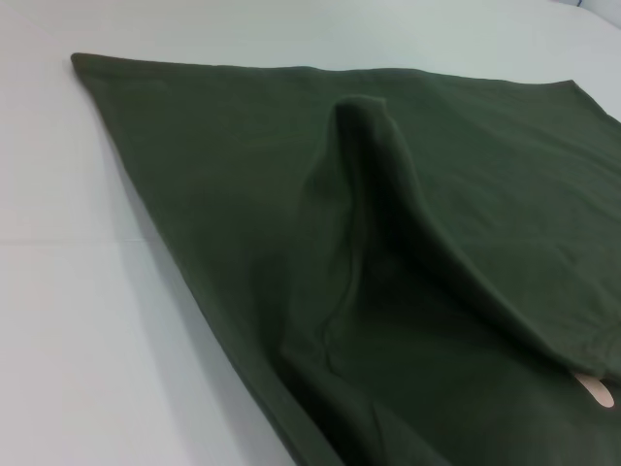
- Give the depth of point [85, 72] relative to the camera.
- 39.8 cm
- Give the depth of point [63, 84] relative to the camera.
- 38.1 cm
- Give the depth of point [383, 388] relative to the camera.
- 25.6 cm
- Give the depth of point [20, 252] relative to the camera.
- 26.5 cm
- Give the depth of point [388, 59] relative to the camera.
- 57.1 cm
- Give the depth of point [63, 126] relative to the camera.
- 34.6 cm
